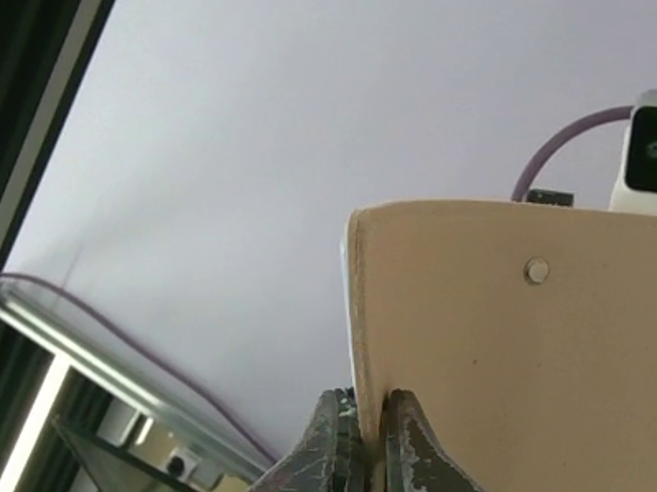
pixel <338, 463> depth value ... 99mm
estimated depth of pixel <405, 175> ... 783mm
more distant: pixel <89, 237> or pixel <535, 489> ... pixel <89, 237>
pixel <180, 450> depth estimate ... 880mm
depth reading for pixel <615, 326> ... 176mm
